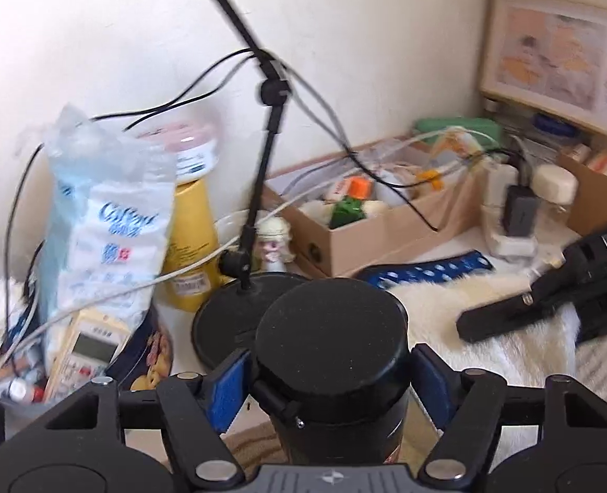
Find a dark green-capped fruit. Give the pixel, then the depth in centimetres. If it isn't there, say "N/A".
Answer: N/A
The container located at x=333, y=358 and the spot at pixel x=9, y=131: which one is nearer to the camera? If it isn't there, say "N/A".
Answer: The container located at x=333, y=358, it seems.
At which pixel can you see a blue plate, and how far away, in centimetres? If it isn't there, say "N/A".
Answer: N/A
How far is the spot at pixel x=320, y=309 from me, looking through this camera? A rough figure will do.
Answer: Roughly 13 cm from the viewpoint.
